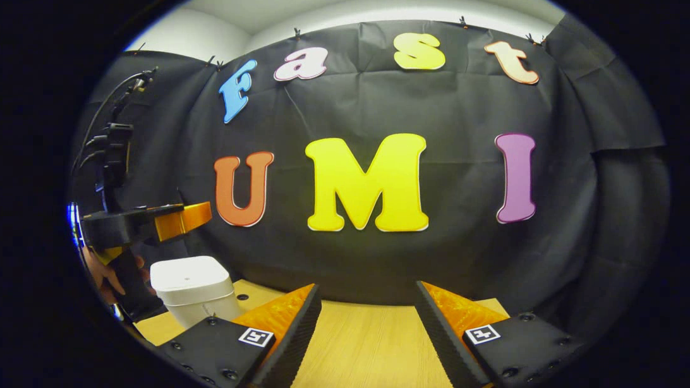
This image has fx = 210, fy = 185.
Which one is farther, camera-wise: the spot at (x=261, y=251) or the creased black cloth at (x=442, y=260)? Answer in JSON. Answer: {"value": "spot at (x=261, y=251)"}
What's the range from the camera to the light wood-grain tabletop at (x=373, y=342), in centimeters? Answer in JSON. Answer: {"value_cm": 41.2}
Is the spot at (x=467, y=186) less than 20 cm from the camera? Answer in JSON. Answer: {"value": false}
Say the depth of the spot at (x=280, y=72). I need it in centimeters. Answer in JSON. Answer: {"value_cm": 67.4}
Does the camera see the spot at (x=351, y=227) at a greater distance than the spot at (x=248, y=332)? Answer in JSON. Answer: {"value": true}
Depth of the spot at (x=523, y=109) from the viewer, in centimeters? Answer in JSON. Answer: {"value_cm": 43.5}
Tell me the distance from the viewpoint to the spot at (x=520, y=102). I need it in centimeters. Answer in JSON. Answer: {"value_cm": 44.0}
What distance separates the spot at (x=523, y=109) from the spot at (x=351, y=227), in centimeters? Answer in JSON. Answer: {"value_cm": 75.6}
